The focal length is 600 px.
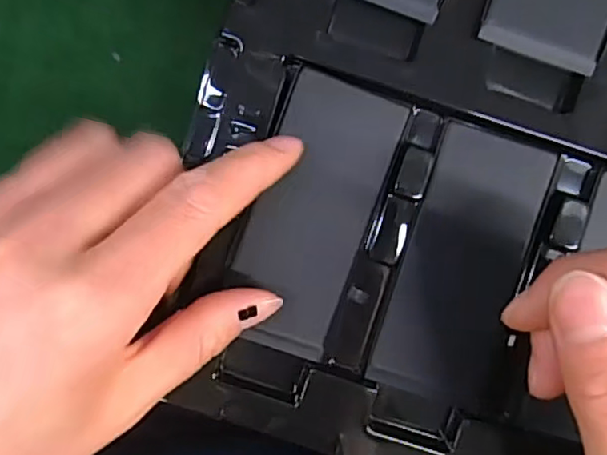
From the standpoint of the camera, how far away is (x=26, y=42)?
266mm

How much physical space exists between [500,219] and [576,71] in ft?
0.191

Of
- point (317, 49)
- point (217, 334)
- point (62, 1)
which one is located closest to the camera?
point (217, 334)

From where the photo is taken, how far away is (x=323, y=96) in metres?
0.216

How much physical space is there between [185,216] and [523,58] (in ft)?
0.441

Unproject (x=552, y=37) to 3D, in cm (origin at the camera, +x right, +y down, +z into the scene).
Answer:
(8.8, -6.8, 21.4)

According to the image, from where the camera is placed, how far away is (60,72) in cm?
26.8

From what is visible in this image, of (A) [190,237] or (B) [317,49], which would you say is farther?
(B) [317,49]

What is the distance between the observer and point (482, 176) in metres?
0.220

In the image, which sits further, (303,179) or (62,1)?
(62,1)

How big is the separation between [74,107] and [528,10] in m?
0.193

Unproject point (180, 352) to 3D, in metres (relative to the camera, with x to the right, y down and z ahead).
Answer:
(-0.038, 0.039, 0.188)

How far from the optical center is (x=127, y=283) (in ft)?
0.510

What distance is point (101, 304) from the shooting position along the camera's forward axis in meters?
0.152

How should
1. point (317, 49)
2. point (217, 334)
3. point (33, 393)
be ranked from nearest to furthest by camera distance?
point (33, 393), point (217, 334), point (317, 49)

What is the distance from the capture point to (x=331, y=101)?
0.709ft

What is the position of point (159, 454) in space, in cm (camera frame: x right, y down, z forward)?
(-6.7, 10.6, 28.2)

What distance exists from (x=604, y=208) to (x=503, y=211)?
37 millimetres

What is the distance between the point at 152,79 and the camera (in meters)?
0.271

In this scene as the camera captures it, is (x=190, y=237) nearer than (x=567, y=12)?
Yes

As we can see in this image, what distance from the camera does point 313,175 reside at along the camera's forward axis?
219mm

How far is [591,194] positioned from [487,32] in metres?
0.070

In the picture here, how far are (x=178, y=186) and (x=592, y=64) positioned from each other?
15.3 cm
